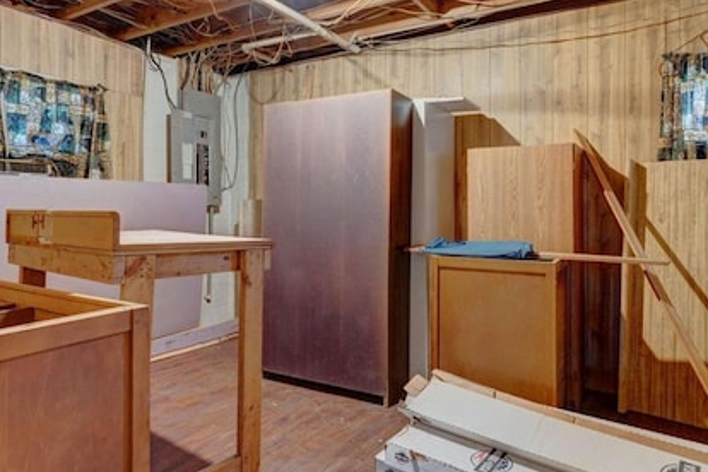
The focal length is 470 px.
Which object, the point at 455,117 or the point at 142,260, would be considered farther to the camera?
the point at 455,117

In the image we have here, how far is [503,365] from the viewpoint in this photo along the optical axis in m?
2.39

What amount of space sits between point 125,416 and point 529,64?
2.97 m

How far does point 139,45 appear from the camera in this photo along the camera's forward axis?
3.80 m

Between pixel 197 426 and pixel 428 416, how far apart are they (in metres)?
1.33

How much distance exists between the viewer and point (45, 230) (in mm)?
1719

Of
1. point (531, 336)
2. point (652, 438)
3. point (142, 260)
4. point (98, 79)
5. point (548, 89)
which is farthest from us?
point (98, 79)

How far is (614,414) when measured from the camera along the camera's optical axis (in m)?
2.61

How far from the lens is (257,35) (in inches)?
144

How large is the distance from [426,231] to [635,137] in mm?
1374

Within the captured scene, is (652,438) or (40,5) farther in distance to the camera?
(40,5)

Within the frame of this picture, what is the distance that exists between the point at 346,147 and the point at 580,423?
75.2 inches

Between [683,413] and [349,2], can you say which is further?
[349,2]

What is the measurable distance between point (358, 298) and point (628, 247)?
1596 millimetres

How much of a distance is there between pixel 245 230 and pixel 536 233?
106 inches

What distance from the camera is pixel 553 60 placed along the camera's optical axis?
2942 millimetres

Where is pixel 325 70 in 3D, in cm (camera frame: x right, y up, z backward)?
(-22, 139, -389)

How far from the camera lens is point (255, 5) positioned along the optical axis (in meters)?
3.22

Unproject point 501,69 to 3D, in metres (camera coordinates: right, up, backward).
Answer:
(1.02, 1.15, -3.12)

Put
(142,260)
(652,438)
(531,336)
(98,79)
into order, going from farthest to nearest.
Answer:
(98,79), (531,336), (652,438), (142,260)

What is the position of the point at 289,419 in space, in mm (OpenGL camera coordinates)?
(-341, -1001, -2695)

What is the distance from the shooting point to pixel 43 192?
9.92ft

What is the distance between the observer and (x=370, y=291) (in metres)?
2.89
